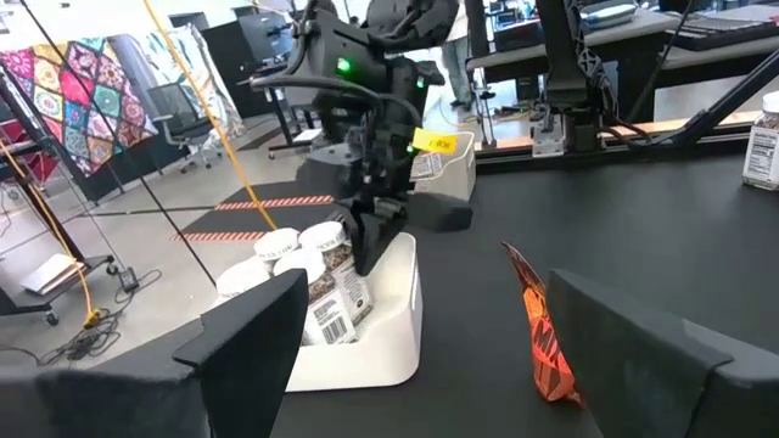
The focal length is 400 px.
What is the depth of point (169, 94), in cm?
483.7
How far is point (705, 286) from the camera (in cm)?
36.0
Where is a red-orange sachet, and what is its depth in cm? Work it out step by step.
Position in the image: (553, 376)
Edge pixels: (511, 246), (560, 398)
Apparent size = sqrt((560 - 511)^2 + (398 - 246)^2) = 160 px
True size: about 11.9 cm
Distance = focal length * true size / apparent size = 400 * 11.9 / 160 = 29.8 cm
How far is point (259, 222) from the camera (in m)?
2.898
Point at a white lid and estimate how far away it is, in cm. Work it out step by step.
Position in the image: (276, 243)
Edge pixels: (257, 253), (299, 233)
Apparent size = sqrt((299 - 257)^2 + (253 - 233)^2) = 47 px
True size: about 4.4 cm
Distance = focal length * true size / apparent size = 400 * 4.4 / 47 = 37.4 cm
